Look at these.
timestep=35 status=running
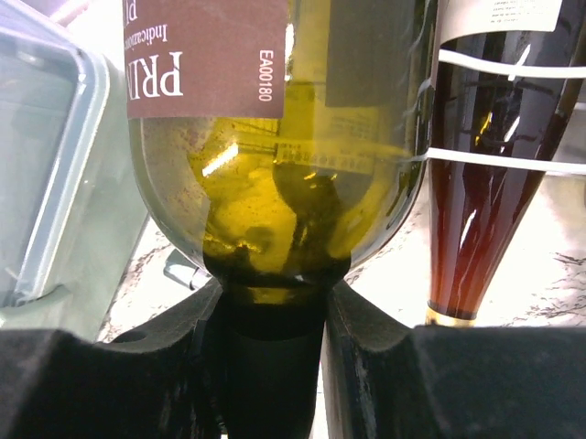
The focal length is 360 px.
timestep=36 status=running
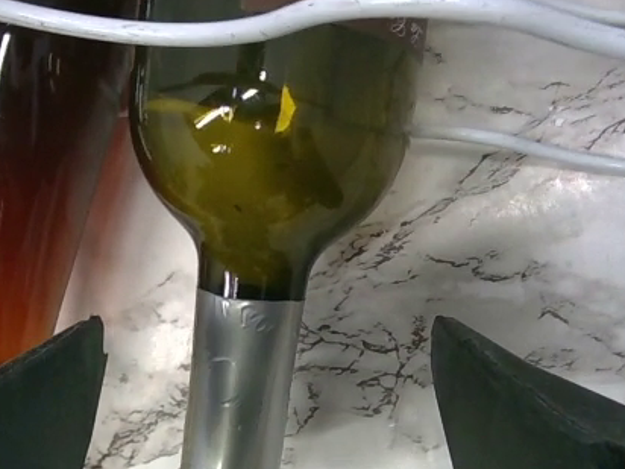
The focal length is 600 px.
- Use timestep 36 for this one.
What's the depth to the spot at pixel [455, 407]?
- Depth: 5.0 in.
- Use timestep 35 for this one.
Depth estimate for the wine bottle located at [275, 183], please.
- Close to 3.1 in.
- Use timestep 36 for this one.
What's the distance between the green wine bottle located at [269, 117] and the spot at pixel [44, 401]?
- It comes to 3.0 in.
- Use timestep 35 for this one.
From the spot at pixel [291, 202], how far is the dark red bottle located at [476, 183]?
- Roughly 6.1 in in a straight line.
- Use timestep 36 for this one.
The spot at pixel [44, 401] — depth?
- Estimated at 4.4 in.
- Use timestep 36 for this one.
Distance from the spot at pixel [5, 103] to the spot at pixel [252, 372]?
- That's roughly 4.2 in.
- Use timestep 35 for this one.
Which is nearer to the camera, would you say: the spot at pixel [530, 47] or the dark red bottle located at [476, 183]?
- The spot at pixel [530, 47], I think.
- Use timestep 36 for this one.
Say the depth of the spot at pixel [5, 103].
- Approximately 6.7 in.
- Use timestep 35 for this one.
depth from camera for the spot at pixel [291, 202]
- It's about 3.2 in away.
